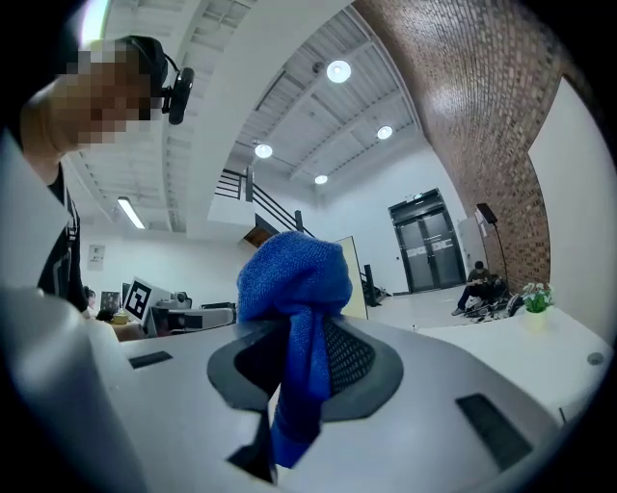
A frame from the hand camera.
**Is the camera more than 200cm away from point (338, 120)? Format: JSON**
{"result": true}

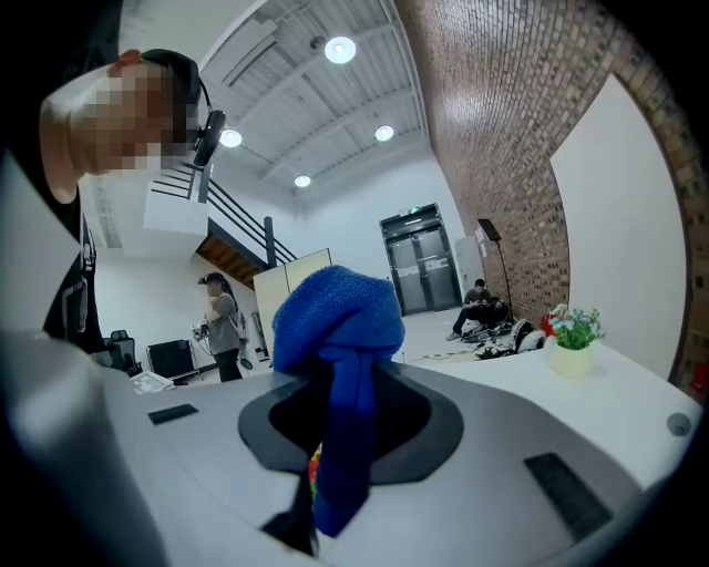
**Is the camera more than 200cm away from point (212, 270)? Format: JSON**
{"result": true}

